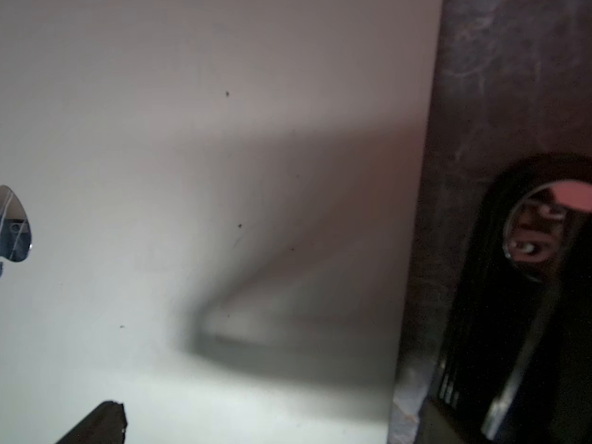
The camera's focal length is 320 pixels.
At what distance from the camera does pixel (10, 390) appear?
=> 13.7 cm
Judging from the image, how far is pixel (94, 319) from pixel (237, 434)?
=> 7.6 cm
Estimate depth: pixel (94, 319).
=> 12.4 cm
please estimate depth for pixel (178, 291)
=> 11.7 cm
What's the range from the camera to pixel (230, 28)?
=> 9.5 cm
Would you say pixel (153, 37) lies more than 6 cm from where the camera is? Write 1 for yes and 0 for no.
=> 1
